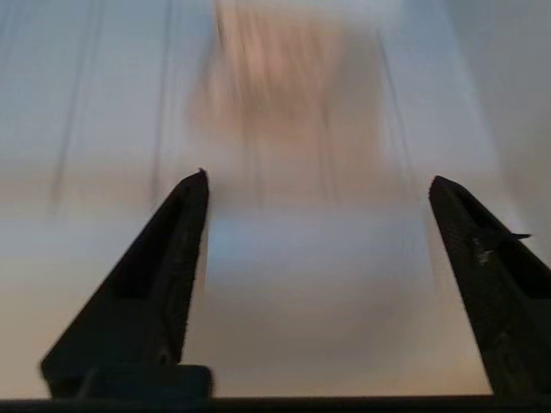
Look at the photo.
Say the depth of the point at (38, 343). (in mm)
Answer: Depth: 164 millimetres.
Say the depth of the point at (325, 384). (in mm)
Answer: Depth: 172 millimetres.
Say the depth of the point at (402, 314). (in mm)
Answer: Depth: 184 millimetres.
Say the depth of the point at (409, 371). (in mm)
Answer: Depth: 177 millimetres.
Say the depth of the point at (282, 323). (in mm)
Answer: Depth: 177 millimetres.
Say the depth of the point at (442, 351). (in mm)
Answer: Depth: 180 millimetres.
